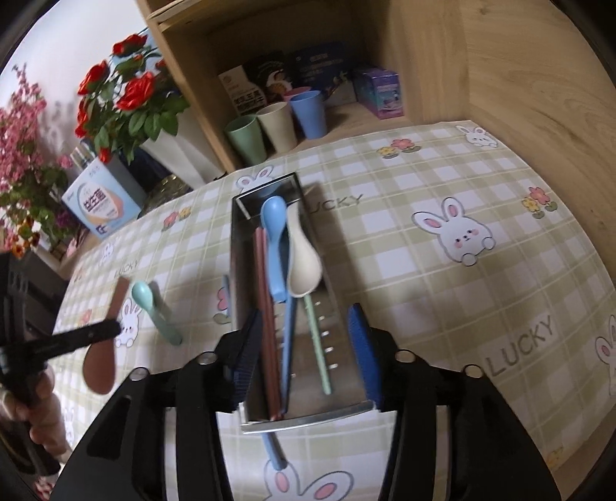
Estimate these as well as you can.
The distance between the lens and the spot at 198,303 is 0.273 meters.
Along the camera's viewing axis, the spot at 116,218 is 0.584 meters out.
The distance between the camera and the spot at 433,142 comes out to 0.339 meters.
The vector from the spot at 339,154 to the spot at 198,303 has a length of 0.323 meters.
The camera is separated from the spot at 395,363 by 0.073 meters.
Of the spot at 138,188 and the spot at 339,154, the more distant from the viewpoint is the spot at 138,188.
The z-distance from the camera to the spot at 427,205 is 0.260 meters.
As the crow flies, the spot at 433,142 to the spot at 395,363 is 0.405 meters.
